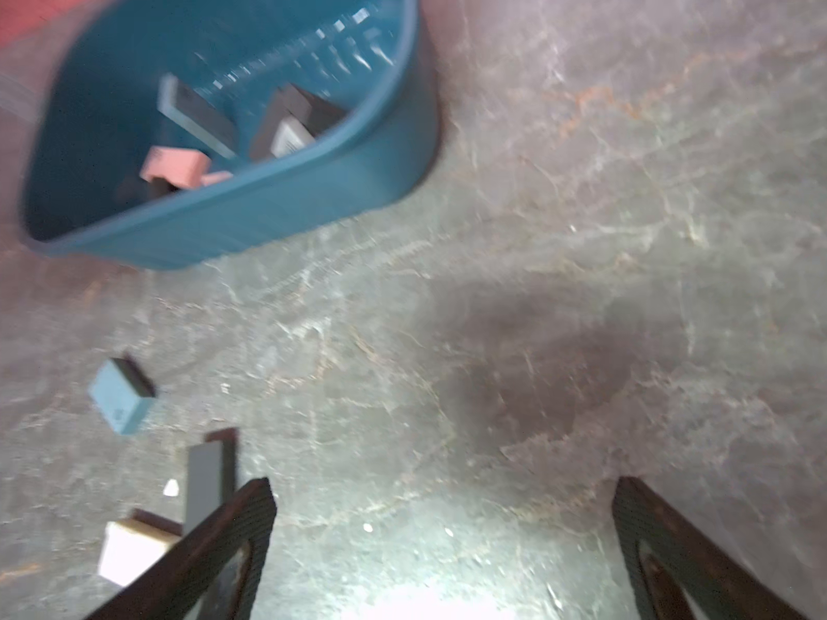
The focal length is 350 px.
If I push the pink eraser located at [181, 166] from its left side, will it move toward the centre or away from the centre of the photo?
toward the centre

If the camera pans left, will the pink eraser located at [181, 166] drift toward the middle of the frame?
yes

